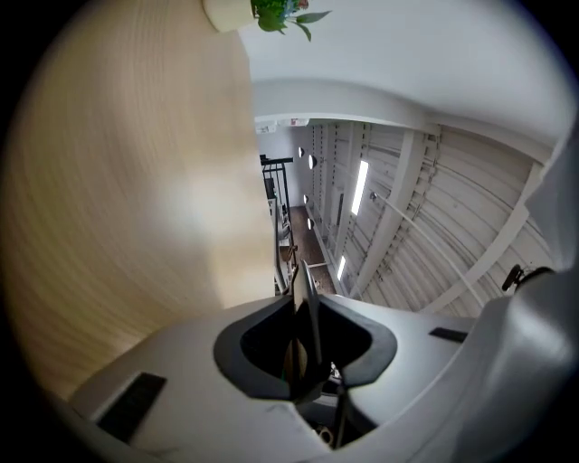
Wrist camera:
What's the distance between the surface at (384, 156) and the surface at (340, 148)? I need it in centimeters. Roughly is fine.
229 centimeters
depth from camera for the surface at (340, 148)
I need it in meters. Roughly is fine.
4.32 meters
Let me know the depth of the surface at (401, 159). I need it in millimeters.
1668 millimeters
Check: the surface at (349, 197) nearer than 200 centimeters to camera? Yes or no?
no
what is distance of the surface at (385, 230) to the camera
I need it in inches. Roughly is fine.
97 inches
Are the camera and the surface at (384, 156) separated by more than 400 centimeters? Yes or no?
no
